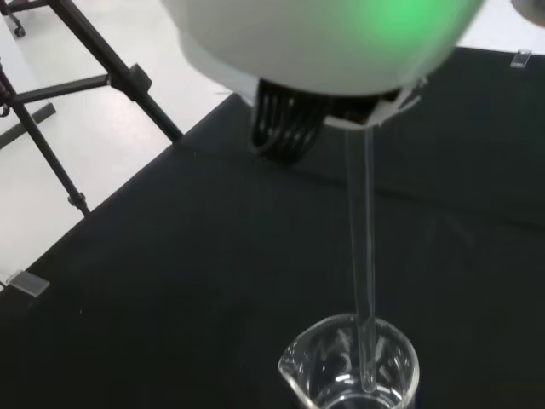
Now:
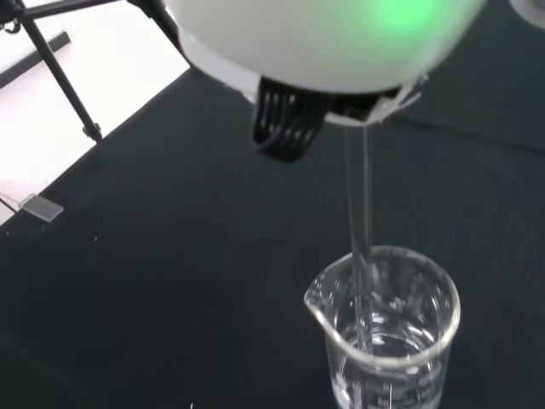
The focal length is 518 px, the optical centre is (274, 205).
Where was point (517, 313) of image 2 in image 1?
[479, 369]
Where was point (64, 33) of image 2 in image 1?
[49, 104]
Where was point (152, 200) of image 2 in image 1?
[135, 272]
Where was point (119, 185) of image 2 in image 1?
[104, 258]
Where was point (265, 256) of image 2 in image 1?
[244, 322]
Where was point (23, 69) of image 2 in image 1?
[7, 141]
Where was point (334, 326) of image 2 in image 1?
[306, 392]
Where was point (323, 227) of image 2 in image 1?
[298, 292]
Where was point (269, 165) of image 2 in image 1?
[247, 234]
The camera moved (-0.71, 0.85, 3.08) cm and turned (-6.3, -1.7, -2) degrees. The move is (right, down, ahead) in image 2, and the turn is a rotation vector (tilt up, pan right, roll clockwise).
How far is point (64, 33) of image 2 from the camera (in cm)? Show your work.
In image 1: (49, 104)
Lens distortion: small
Corrected for the turn = (49, 104) rotated by (6.3, 1.7, 2) degrees = (66, 37)
Shift in y = 37 - 33 = 4 px, too small to triangulate
Depth ≈ 217.7 cm
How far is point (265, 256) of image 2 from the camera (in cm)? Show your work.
In image 1: (244, 322)
Lens distortion: small
Corrected for the turn = (244, 322) rotated by (6.3, 1.7, 2) degrees = (257, 262)
Shift in x = 257 - 265 = -8 px, too small to triangulate
Depth ≈ 40.6 cm
